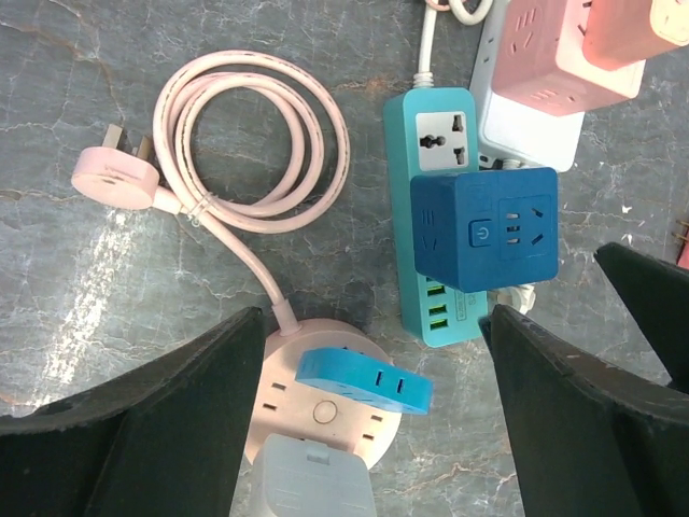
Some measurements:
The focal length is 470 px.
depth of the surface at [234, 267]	28.0 centimeters
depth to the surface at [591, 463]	7.6 centimeters
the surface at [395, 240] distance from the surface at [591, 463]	23.3 centimeters
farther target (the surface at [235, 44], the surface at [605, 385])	the surface at [235, 44]
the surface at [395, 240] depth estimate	30.4 centimeters
